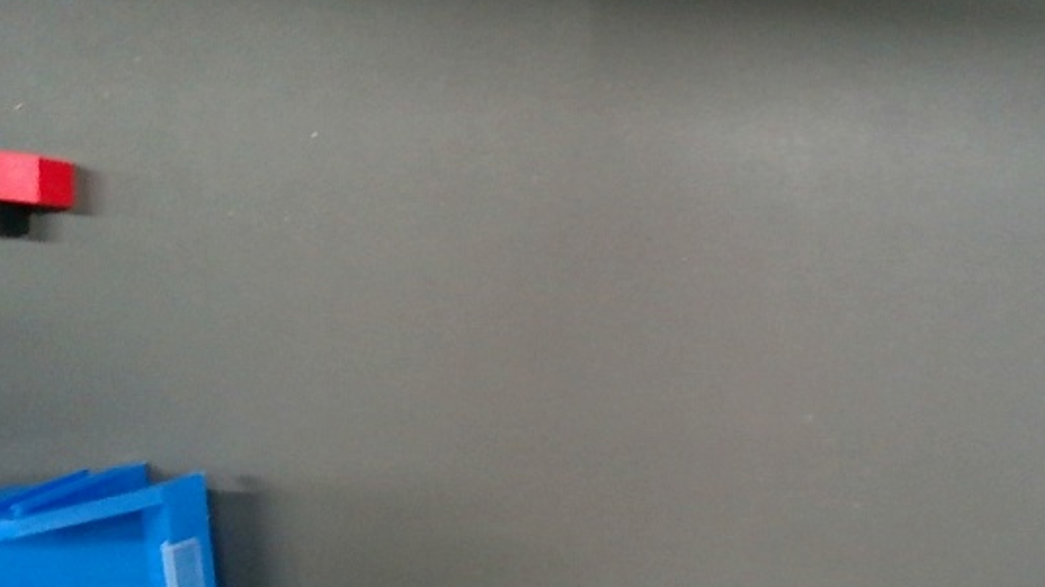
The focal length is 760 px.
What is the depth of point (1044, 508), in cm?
62.6
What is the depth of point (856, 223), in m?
0.595
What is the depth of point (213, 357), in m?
0.617
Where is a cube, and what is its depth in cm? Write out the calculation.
Position in the image: (30, 180)
Endpoints: (29, 205), (37, 155)
Apparent span = sqrt((37 - 29)^2 + (205 - 155)^2) = 51 px
True span: about 3.8 cm
Distance from the camera = focal length * true span / apparent span = 760 * 3.8 / 51 = 56.6 cm
